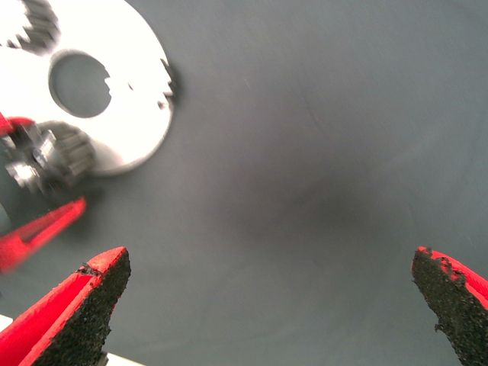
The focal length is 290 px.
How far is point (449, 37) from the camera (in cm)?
21.8
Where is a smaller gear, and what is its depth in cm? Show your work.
Position in the image: (51, 155)
Opposite edges: (44, 123), (55, 190)
Size in pixels = √((55 − 44)² + (190 − 123)²) = 68 px
Physical size ≈ 4.9 cm
Depth = focal length × physical size ÷ size in pixels = 290 × 4.9 ÷ 68 = 20.9 cm
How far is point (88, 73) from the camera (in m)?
0.215
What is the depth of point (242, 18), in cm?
21.1
